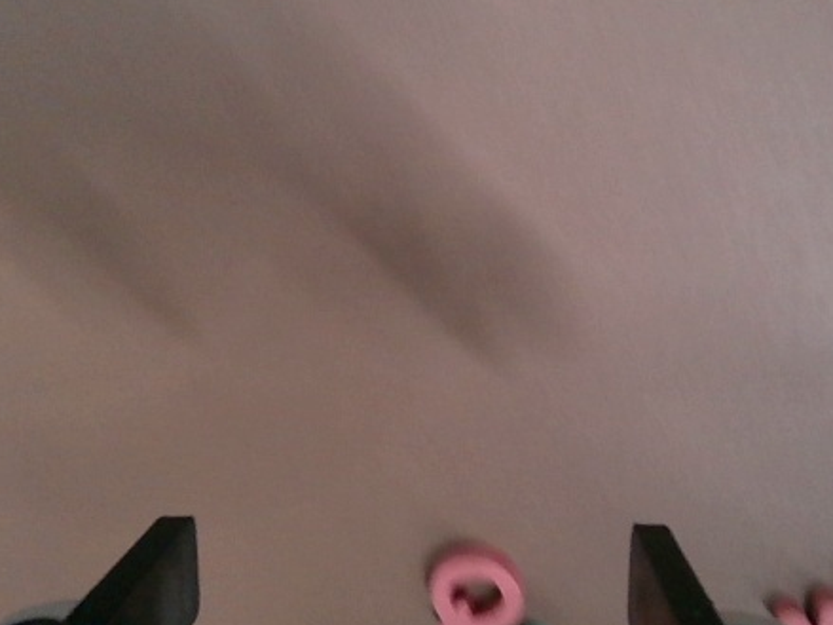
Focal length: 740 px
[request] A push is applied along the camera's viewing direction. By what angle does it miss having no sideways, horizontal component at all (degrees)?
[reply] 22 degrees
